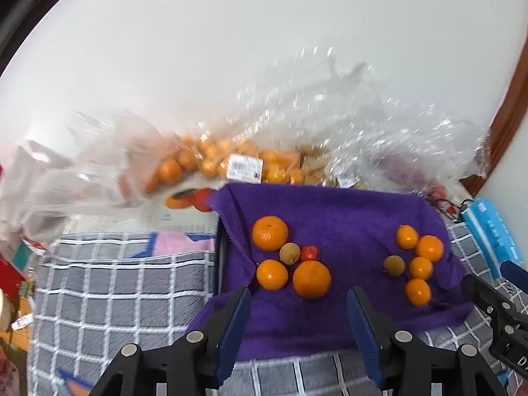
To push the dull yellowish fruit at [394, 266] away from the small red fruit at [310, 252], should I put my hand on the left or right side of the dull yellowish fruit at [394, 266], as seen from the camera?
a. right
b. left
b
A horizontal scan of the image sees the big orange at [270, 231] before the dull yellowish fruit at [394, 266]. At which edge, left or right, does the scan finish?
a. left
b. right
b
